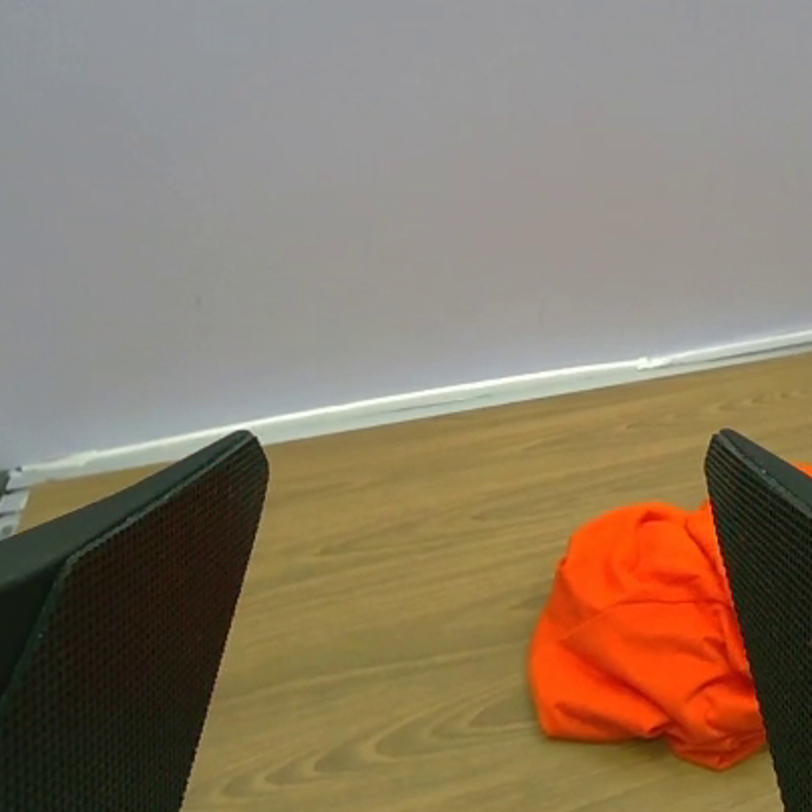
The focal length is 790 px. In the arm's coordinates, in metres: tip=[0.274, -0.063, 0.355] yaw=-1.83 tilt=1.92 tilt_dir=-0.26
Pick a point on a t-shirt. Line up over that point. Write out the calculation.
T-shirt: pixel (650, 634)
Spot straight below the gripper: below the image
Gap right in the image ≈ 0.079 m
Gap up in the image ≈ 0.192 m
Image right, in the arm's axes = (cos(yaw), sin(yaw)) = (cos(-1.83), sin(-1.83)) = (-0.256, -0.967)
Image up, in the arm's axes = (-sin(yaw), cos(yaw)) = (0.967, -0.256)
Move = gap right * image right + gap up * image up = 0.079 * (-0.256, -0.967) + 0.192 * (0.967, -0.256) = (0.165, -0.126) m
Target = tip + move = (0.274, -0.063) + (0.165, -0.126) = (0.439, -0.189) m
Length of the move = sqrt(0.165^2 + (-0.126)^2) = 0.208 m
Lined up before moving (within 0.02 m)? 0.208 >= 0.02, so no
